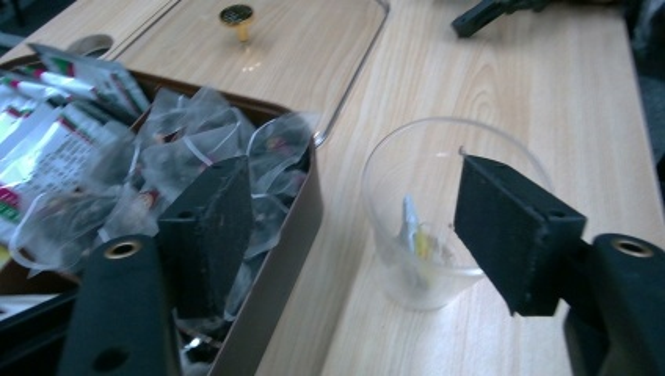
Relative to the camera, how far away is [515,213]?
0.08m

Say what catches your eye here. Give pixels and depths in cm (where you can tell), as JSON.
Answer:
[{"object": "foil packets", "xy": [47, 118], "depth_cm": 20.1}, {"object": "clear plastic cup", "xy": [439, 227]}]

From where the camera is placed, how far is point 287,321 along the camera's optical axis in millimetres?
193

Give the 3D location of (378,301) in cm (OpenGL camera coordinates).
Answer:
(2.8, -6.6, -19.7)

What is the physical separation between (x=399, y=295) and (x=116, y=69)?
0.23 metres

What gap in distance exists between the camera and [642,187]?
22.8cm

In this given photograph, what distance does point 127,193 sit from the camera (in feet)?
0.57

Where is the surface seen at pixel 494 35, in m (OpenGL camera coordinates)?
(0.159, 0.148, -0.327)

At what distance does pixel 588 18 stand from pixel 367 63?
23.0cm

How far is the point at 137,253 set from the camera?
0.228ft

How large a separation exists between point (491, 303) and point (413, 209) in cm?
7.8

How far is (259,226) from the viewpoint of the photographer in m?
0.16

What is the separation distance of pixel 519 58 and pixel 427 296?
25.5 cm

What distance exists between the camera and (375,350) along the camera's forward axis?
0.18m

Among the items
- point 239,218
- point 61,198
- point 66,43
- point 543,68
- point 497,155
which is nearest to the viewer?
point 239,218

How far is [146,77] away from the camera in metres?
0.22

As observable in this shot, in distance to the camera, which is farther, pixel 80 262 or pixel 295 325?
pixel 295 325

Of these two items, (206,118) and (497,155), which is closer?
(497,155)
